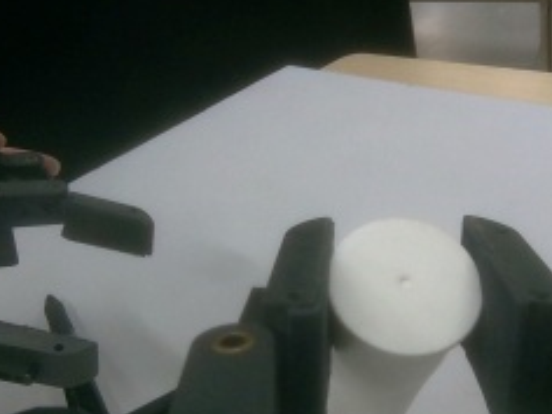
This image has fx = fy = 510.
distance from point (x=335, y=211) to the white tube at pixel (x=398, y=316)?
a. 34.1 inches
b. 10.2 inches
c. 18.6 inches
b. 10.2 inches
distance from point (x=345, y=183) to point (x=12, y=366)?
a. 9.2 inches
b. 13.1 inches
a. 9.2 inches
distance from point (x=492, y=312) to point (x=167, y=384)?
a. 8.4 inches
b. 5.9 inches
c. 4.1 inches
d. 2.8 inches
a. 8.4 inches
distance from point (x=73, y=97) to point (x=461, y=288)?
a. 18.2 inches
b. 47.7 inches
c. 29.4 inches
b. 47.7 inches
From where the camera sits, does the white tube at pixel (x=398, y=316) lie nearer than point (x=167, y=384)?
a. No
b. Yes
b. Yes
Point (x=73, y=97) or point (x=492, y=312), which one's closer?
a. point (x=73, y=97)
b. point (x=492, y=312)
b. point (x=492, y=312)
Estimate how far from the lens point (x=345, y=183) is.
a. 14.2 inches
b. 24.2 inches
a. 14.2 inches
